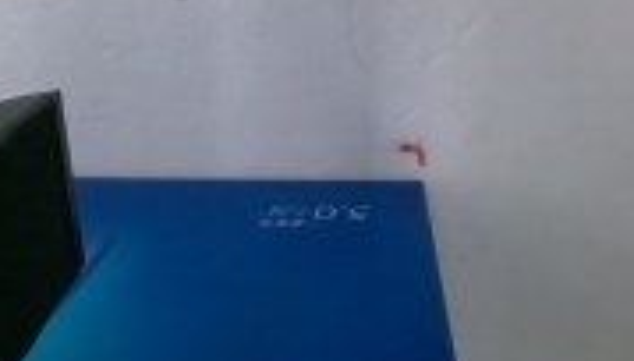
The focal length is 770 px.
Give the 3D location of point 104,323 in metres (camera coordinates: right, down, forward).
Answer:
(-0.048, 0.032, 0.184)

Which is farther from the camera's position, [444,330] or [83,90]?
[83,90]

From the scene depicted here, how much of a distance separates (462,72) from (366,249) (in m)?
0.074

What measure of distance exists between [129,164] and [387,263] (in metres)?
0.106

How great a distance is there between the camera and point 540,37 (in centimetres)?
24.7

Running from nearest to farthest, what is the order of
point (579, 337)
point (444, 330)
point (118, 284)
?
point (444, 330)
point (118, 284)
point (579, 337)

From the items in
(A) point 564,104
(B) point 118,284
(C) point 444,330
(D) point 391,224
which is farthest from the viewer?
(A) point 564,104

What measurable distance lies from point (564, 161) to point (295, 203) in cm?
9.4

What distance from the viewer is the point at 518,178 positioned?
0.265m

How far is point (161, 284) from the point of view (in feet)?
0.659

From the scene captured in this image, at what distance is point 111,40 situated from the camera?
255 mm

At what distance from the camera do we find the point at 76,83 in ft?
0.856

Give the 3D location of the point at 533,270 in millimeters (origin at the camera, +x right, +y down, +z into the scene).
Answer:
(78, 32, 277)

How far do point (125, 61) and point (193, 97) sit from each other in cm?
2.5

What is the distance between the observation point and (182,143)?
267mm

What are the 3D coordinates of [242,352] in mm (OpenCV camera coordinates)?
(-16, 37, 173)

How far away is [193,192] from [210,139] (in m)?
0.020

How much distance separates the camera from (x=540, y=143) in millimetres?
260

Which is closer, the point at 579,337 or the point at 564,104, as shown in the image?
the point at 564,104

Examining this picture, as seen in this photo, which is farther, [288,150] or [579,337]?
[579,337]

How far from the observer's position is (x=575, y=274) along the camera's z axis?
0.277m

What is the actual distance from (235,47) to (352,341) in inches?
4.58

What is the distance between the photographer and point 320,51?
25.2 cm
